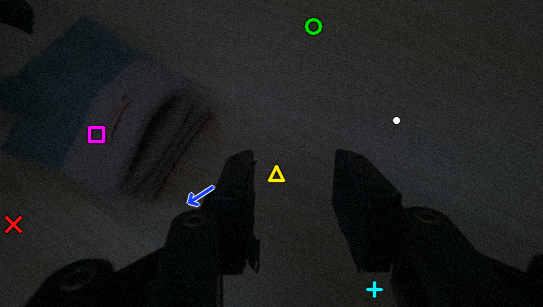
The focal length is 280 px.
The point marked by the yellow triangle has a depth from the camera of seventeen centimetres.
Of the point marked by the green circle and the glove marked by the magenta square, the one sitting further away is the point marked by the green circle.
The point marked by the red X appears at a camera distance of nineteen centimetres.
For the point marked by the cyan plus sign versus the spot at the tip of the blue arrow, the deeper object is the spot at the tip of the blue arrow.
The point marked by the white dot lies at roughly seventeen centimetres from the camera.
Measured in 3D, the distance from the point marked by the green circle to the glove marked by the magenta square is sixteen centimetres.
